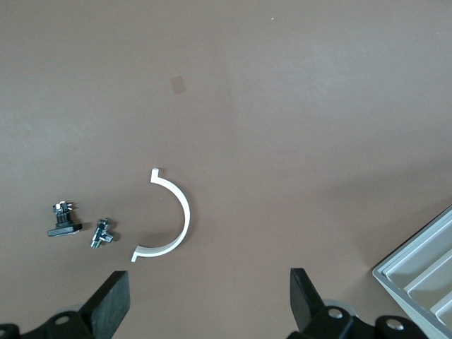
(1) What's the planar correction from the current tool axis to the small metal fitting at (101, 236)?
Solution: It's 24.1 centimeters to the left and 9.6 centimeters down in the gripper's frame.
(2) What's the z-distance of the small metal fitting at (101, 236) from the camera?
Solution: It's about 53.7 centimeters away.
